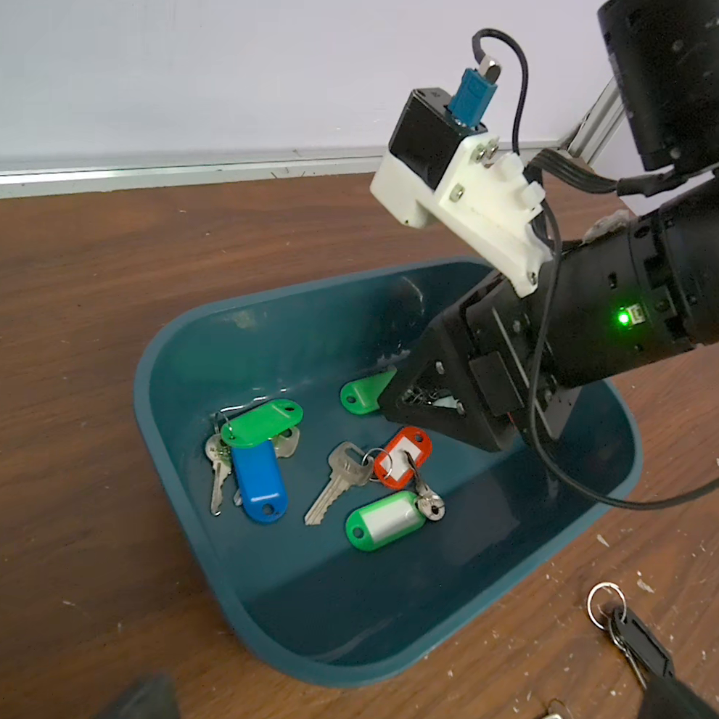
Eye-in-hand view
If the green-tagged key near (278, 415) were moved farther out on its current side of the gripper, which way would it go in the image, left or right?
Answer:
Left.
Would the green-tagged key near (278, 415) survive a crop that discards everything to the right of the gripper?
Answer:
Yes.
